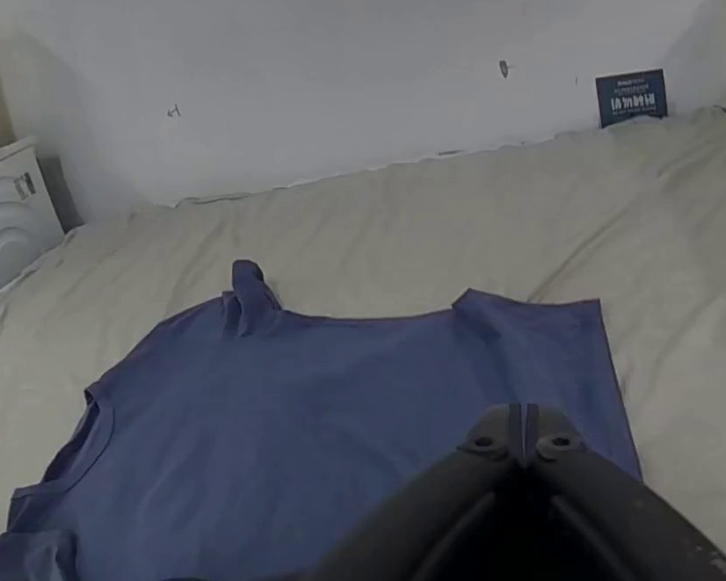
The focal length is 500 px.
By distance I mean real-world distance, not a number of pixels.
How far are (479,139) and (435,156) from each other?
0.123 m

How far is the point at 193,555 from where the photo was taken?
392 millimetres

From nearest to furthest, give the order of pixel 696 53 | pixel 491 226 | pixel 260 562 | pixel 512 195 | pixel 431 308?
pixel 260 562, pixel 431 308, pixel 491 226, pixel 512 195, pixel 696 53

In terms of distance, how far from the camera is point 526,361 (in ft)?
1.398

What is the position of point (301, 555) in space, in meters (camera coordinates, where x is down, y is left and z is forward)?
(0.204, 0.060, 0.365)

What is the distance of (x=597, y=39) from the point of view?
972mm

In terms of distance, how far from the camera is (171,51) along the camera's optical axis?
131.1 cm

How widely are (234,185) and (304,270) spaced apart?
2.597 ft

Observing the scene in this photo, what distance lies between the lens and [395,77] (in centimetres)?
116.8

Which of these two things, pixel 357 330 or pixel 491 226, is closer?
pixel 357 330

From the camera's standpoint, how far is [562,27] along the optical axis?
98.5 cm

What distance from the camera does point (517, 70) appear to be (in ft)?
3.517

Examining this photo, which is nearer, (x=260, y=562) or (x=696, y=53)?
(x=260, y=562)

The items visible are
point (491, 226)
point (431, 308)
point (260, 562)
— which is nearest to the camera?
point (260, 562)

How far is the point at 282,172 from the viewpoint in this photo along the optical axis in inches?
54.86

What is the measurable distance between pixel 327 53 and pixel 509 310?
3.148 ft

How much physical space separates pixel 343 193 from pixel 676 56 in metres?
0.864

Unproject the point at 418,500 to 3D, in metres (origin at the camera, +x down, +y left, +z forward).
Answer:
(0.035, -0.007, 0.080)

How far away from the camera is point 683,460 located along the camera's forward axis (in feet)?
1.004

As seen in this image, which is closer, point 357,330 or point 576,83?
point 357,330

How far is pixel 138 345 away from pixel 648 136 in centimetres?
100.2

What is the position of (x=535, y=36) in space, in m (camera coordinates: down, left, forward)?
(-0.597, -0.383, 1.015)

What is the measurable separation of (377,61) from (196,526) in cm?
108.3
